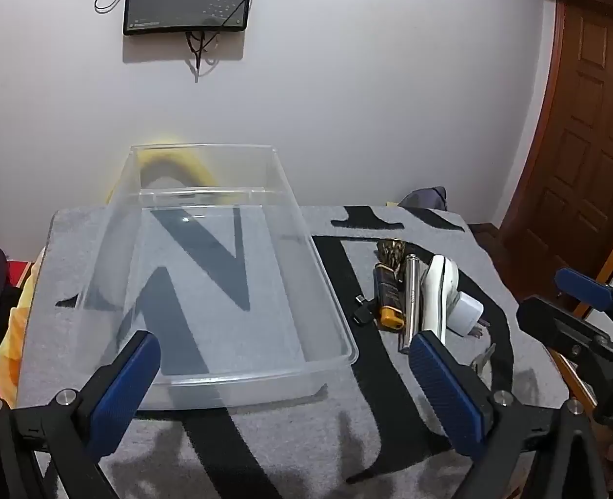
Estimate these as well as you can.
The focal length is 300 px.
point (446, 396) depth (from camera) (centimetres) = 7.8
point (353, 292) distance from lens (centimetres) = 28.9
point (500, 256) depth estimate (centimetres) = 177.2
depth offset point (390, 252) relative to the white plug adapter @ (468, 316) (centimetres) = 5.6
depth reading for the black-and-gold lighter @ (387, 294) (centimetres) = 27.5
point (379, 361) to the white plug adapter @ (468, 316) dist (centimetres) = 10.7
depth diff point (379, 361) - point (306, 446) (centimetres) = 6.5
